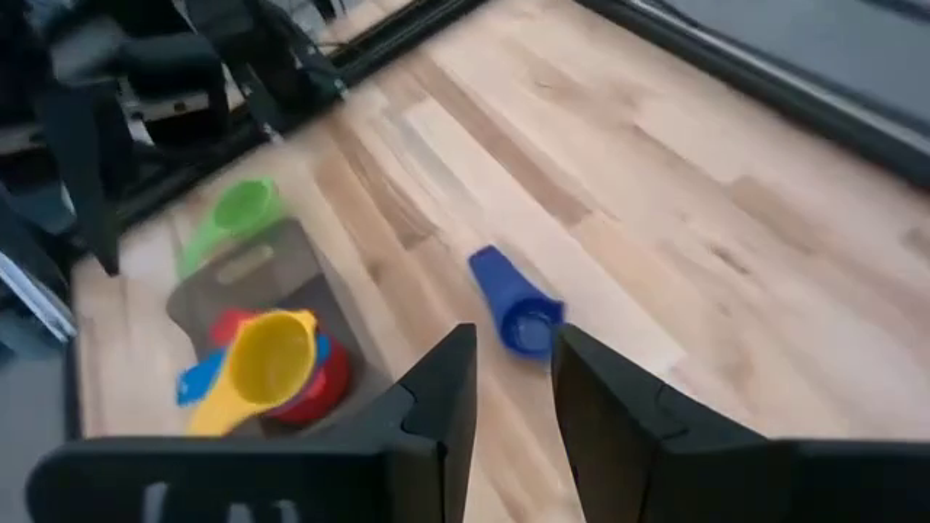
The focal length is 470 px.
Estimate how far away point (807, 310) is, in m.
0.347
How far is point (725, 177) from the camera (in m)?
0.419
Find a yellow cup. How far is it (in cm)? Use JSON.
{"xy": [269, 362], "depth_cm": 38.3}
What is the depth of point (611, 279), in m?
0.401
